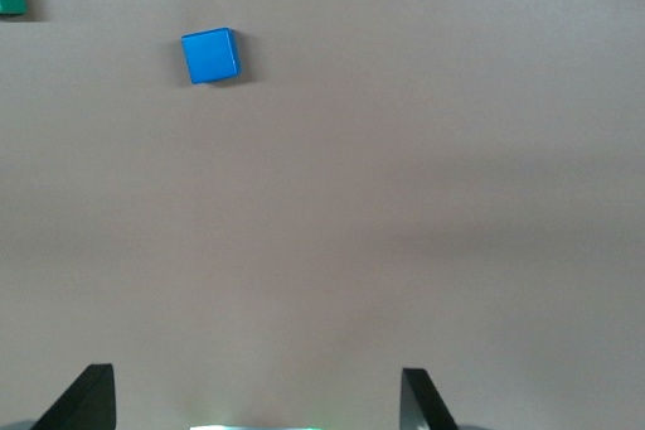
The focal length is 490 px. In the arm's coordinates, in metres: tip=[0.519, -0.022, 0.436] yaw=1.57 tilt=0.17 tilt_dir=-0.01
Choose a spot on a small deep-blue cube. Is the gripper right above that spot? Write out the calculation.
Small deep-blue cube: at (211, 56)
Spot straight below the gripper: (282, 146)
Gap right in the image ≈ -0.072 m
Gap up in the image ≈ 0.104 m
Image right, in the arm's axes = (cos(yaw), sin(yaw)) = (cos(1.57), sin(1.57)) = (0.001, 1.000)
Image up, in the arm's axes = (-sin(yaw), cos(yaw)) = (-1.000, 0.001)
Move = gap right * image right + gap up * image up = -0.072 * (0.001, 1.000) + 0.104 * (-1.000, 0.001) = (-0.104, -0.072) m
Goal = tip + move = (0.519, -0.022) + (-0.104, -0.072) = (0.415, -0.094) m
Length of the move = sqrt((-0.104)^2 + (-0.072)^2) = 0.126 m
Lined up (within 0.02 m)? 0.126 >= 0.02, so no
